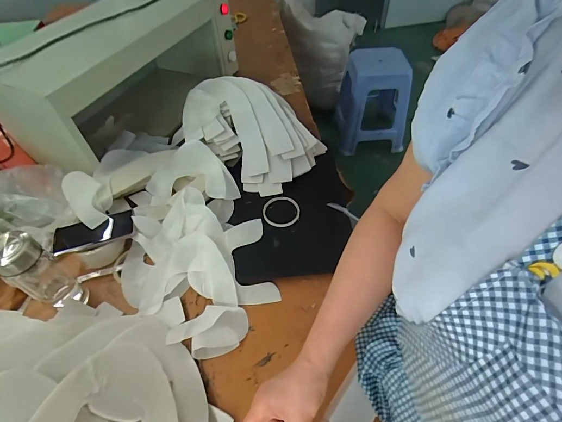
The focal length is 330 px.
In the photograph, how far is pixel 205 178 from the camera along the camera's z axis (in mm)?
751

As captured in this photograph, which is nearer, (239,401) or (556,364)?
(556,364)

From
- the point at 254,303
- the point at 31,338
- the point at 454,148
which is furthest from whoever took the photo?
the point at 254,303

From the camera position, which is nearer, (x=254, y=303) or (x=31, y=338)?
(x=31, y=338)

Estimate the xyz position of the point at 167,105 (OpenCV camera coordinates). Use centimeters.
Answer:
(-39.6, -36.8, 113.7)

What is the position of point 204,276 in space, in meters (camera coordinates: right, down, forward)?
(-0.153, 0.131, 0.654)

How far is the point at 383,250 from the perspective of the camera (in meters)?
0.403

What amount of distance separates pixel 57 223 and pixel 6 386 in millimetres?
390

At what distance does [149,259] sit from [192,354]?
234mm

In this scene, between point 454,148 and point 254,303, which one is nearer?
point 454,148

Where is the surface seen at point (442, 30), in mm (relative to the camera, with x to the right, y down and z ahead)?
(1145, -1279, 2314)

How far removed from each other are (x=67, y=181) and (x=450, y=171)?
2.491 ft

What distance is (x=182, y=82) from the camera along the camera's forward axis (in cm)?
118.9

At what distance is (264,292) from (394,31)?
7.563ft

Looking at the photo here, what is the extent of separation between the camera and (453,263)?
0.229m

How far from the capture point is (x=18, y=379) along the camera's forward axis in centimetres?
41.3

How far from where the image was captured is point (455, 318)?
0.227 metres

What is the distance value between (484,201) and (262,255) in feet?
1.664

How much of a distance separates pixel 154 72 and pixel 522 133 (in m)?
1.216

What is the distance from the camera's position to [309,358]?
0.388 m

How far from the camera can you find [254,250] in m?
0.690

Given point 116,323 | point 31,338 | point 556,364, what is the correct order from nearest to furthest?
point 556,364 → point 31,338 → point 116,323

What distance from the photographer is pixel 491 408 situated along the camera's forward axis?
8.24 inches
